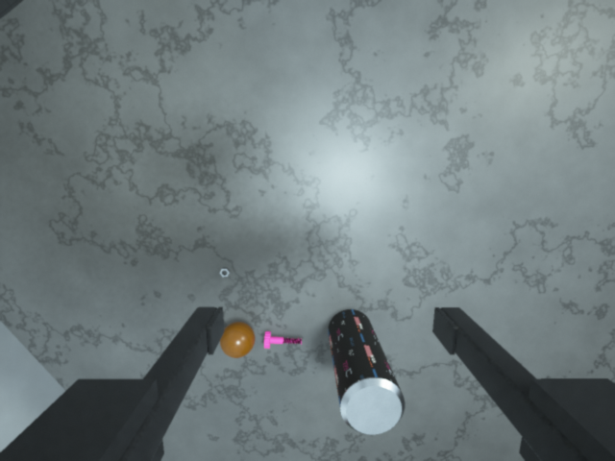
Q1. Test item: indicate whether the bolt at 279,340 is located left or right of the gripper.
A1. left

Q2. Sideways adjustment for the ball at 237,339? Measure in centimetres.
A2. left by 8.4 cm

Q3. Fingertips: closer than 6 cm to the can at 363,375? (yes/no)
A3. no

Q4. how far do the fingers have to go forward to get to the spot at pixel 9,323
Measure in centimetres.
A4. around 22.4 cm

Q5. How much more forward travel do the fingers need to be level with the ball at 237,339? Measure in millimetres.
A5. around 191 mm

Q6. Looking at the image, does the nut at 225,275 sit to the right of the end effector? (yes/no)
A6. no

